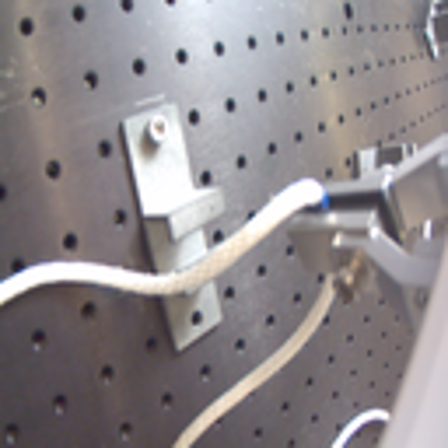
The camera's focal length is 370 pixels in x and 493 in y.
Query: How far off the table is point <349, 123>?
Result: Approximately 0.0 inches.
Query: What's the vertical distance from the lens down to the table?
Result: Approximately 6.3 inches.
